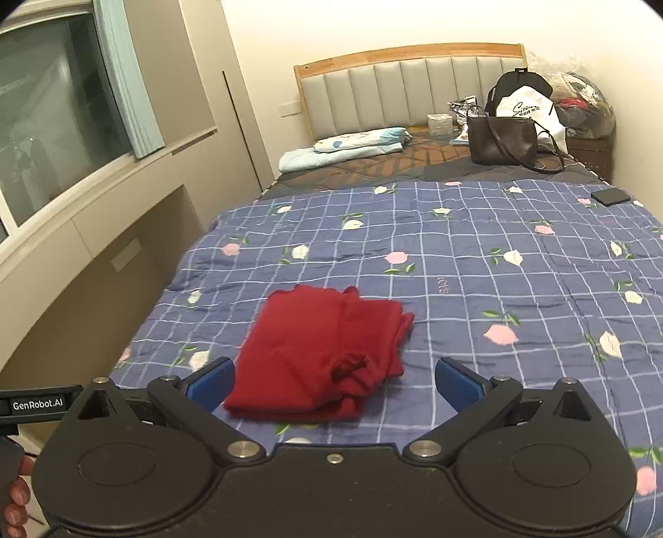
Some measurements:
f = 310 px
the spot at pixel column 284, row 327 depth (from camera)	50.9 centimetres
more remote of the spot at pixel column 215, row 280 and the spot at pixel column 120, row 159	the spot at pixel column 120, row 159
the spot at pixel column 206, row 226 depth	159.4 centimetres
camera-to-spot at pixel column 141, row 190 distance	113.9 centimetres
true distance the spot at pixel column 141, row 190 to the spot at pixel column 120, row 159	83.5 centimetres
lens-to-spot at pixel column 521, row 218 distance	67.7 centimetres
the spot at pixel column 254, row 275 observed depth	75.5 centimetres
